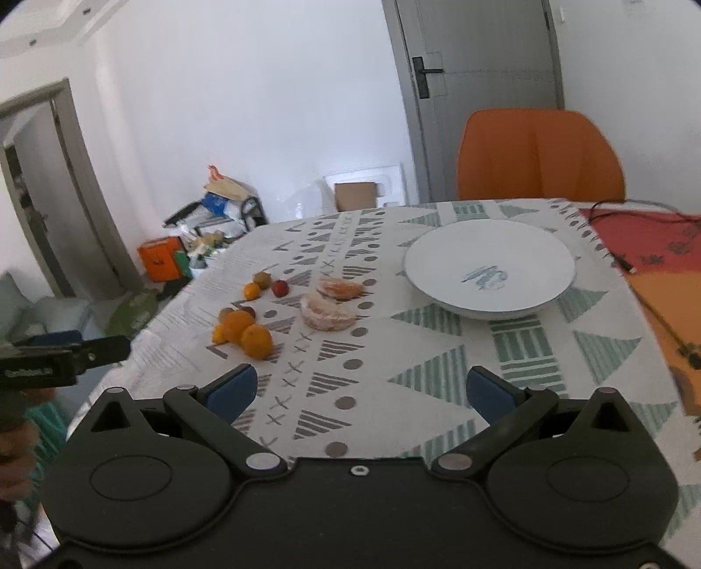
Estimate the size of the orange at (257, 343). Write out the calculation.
Actual span: about 3.8 cm
Edge pixels: (251, 326), (263, 359)
Span in the image = sqrt((263 - 251)^2 + (359 - 326)^2) = 35 px
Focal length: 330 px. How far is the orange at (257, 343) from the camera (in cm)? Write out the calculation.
Distance = focal length * actual span / span in the image = 330 * 3.8 / 35 = 35.8 cm
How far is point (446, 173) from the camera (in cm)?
171.0
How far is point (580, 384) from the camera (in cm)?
23.3
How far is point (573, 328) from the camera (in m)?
0.288
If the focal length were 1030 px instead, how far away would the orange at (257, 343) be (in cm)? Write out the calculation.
Distance = focal length * actual span / span in the image = 1030 * 3.8 / 35 = 111.8 cm
